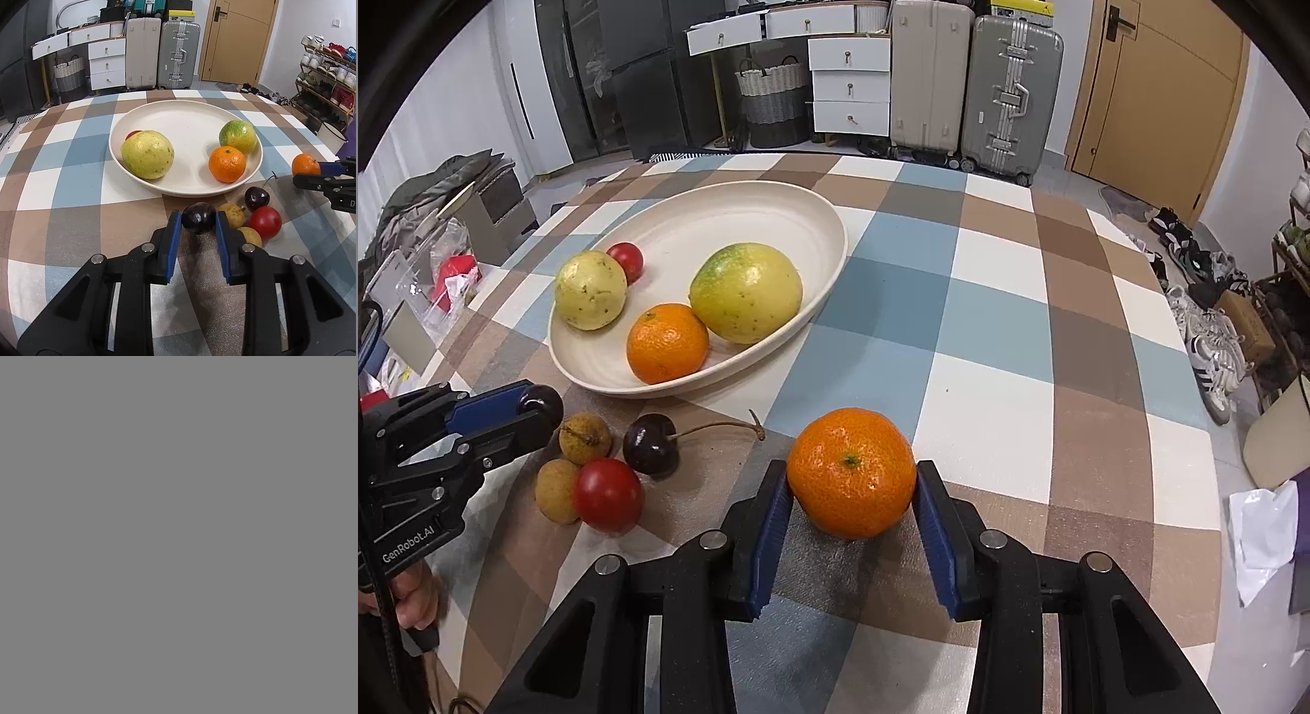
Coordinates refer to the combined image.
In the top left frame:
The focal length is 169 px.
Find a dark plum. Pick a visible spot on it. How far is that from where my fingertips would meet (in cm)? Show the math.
Where the fingertips would meet: at (198, 215), depth ≈ 13.1 cm
Dark plum: at (199, 221), depth ≈ 12.0 cm
Forward = object depth - fingertip depth = 12.0 - 13.1 = -1.1 cm
Right of the fingertips ≈ 0.1 cm
Down from the fingertips ≈ 0.2 cm
Total distance = √(forward² + right² + down²) = √((-1.1)² + 0.1² + 0.2²) = 1.1 cm
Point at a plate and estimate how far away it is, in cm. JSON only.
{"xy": [186, 115], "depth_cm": 31.9}
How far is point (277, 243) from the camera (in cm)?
17.7
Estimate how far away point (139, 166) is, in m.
0.177
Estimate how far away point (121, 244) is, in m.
0.148
